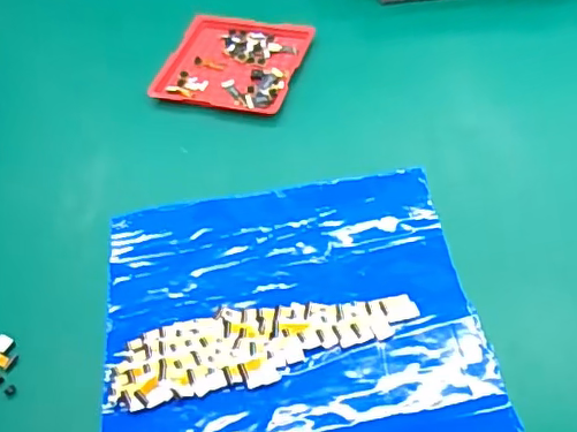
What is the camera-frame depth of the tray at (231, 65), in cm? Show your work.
Opposite edges: (148, 95), (314, 29)
Actual size across the line of sight ≈ 13.4 cm
Size in the image = √((314 - 148)² + (95 - 29)²) = 179 px
Focal length ≈ 660 px
Distance = focal length × actual size / size in the image = 660 × 13.4 / 179 = 49.4 cm
